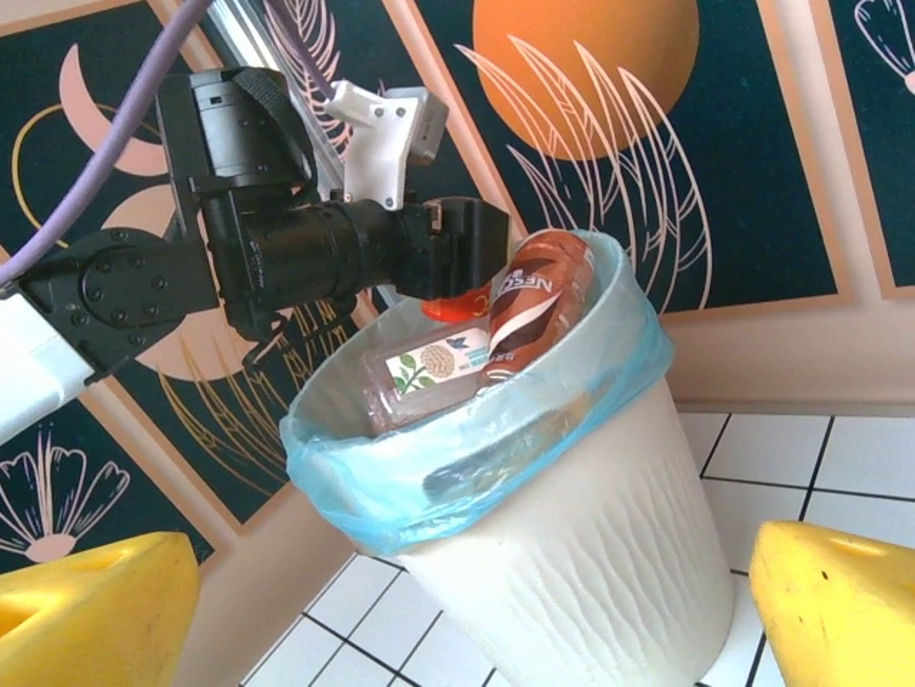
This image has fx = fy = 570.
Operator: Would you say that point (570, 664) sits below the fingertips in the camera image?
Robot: Yes.
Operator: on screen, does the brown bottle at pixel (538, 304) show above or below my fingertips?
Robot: In the image, the brown bottle at pixel (538, 304) is above the fingertips.
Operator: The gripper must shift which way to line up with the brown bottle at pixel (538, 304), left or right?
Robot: From what I can see, right.
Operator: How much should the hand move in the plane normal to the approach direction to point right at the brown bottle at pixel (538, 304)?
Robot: The gripper should go 5 centimetres to the right and 5 centimetres down.
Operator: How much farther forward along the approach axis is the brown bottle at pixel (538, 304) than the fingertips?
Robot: About 25 centimetres along the axis.
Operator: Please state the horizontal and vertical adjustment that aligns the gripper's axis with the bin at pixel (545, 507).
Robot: To center the bin at pixel (545, 507) on the tool axis, the gripper moves 5 centimetres to the right and 14 centimetres down.
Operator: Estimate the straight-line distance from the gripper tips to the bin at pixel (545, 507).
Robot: It measures 23 centimetres.
